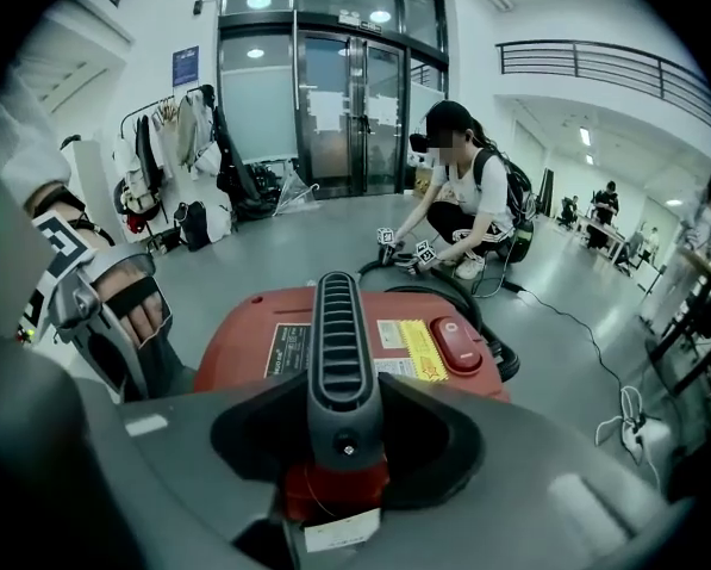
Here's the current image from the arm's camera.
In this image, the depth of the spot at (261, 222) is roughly 1.87 metres.
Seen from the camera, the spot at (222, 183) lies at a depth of 1.40 metres.
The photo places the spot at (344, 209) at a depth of 2.16 metres.
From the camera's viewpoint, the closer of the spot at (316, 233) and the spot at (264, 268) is the spot at (264, 268).
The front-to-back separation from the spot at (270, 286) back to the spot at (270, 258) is 0.26 metres.
